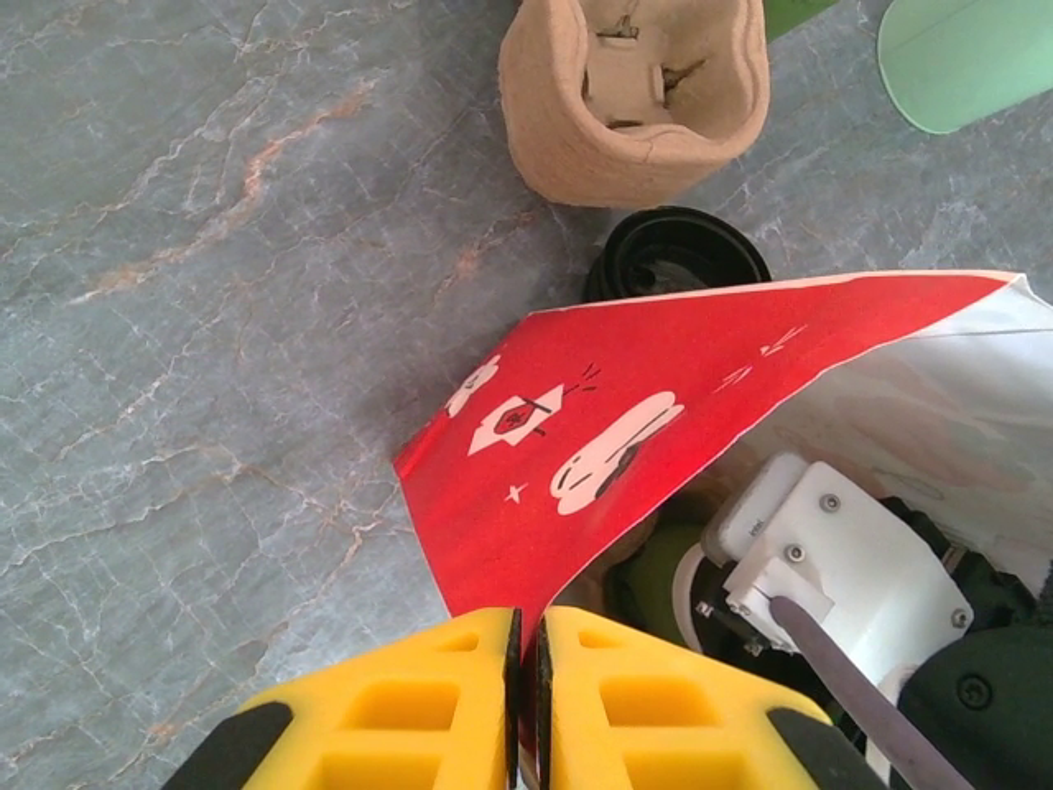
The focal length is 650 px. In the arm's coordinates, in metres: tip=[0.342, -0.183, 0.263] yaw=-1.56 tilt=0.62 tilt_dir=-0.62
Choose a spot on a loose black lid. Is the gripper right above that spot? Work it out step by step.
Loose black lid: at (678, 255)
Going straight down, the gripper lands at: (340, 487)
Offset right in the picture ≈ 0.175 m
Offset up in the picture ≈ 0.120 m
Picture right, in the arm's axes = (cos(yaw), sin(yaw)) = (cos(-1.56), sin(-1.56)) = (0.011, -1.000)
Picture up, in the arm's axes = (-sin(yaw), cos(yaw)) = (1.000, 0.011)
Move = offset right × picture right + offset up × picture up = 0.175 × (0.011, -1.000) + 0.120 × (1.000, 0.011) = (0.122, -0.174) m
Goal = tip + move = (0.342, -0.183) + (0.122, -0.174) = (0.464, -0.357) m
Length of the move = √(0.122² + (-0.174)²) = 0.213 m
Lined up (within 0.02 m)? 0.213 ≥ 0.02, so no
